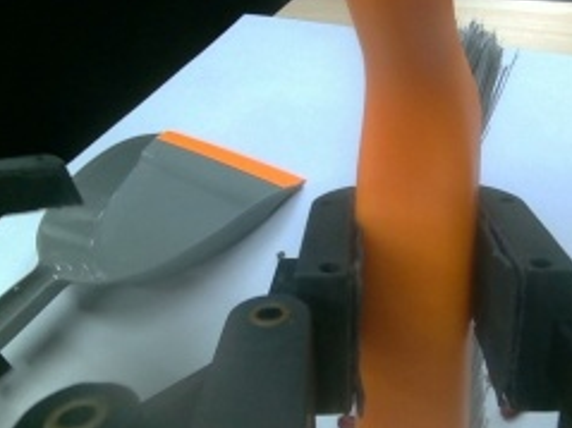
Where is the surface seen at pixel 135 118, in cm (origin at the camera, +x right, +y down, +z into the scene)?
(-14.5, -9.5, 53.7)

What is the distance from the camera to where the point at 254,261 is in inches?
13.49

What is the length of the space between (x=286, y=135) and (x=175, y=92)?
0.17m

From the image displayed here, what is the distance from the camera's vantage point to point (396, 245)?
3.35 inches

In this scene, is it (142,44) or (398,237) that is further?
(142,44)

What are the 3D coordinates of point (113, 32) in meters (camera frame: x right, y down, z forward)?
(-0.291, -0.313, 0.934)

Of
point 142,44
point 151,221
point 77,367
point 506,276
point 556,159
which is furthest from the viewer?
point 142,44

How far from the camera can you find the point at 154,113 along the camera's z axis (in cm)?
53.0

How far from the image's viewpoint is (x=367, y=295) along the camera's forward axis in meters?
0.09

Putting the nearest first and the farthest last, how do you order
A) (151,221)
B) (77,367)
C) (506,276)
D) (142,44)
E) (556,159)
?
(506,276) → (556,159) → (77,367) → (151,221) → (142,44)

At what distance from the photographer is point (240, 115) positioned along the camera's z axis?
1.524ft

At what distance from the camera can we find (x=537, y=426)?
209 mm

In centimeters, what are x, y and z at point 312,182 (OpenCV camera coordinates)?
(2.0, -2.2, 36.9)

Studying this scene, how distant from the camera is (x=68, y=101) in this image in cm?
91.1

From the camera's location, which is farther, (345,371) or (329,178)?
(329,178)

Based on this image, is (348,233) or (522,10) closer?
(348,233)

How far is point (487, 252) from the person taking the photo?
0.08 m

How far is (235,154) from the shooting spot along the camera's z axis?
0.42 m

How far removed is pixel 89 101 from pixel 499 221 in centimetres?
94.1

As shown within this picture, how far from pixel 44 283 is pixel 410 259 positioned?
32.2 cm

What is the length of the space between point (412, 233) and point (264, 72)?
439mm

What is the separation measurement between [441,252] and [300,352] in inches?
1.35
